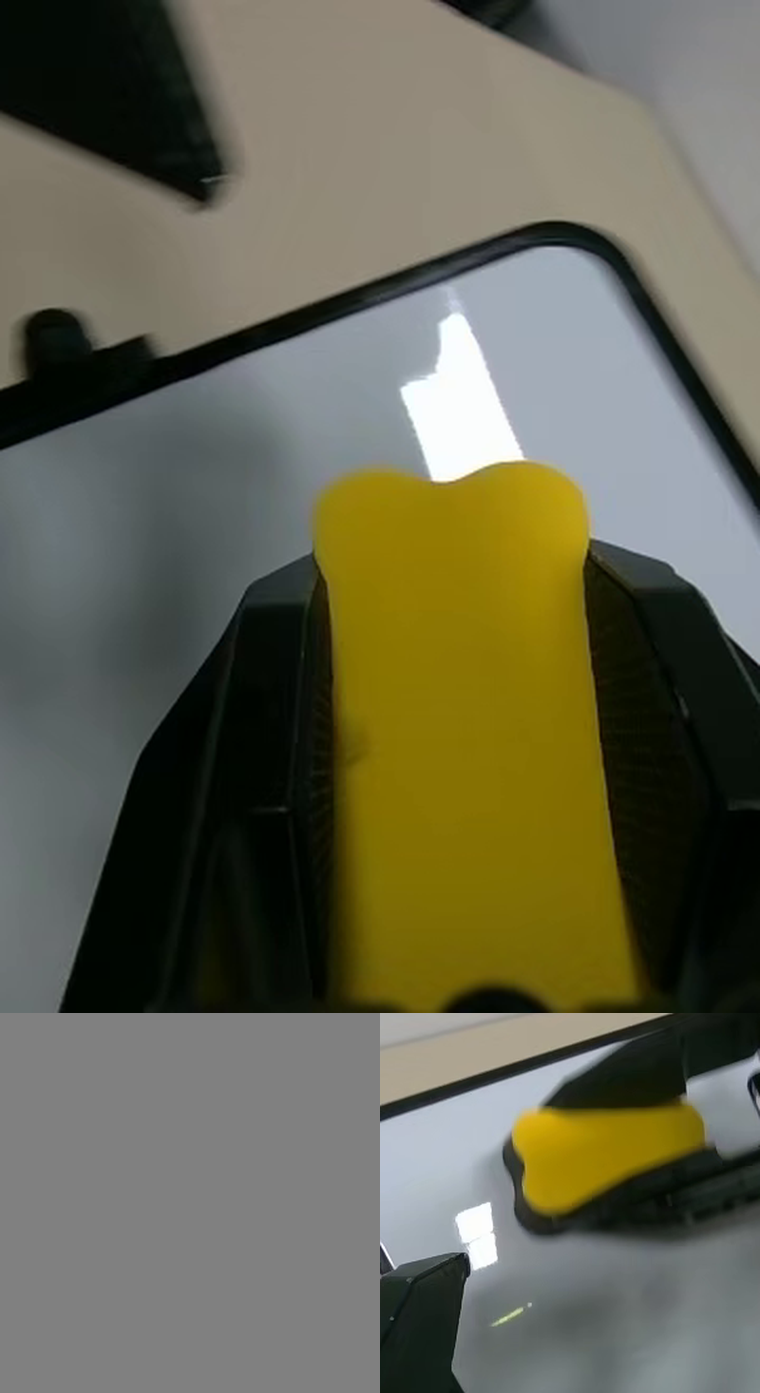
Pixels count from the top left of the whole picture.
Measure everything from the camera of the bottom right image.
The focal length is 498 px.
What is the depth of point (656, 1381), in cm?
14.0
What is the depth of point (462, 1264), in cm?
10.3
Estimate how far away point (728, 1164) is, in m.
0.14
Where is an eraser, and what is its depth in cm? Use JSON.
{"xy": [605, 1151], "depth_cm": 13.8}
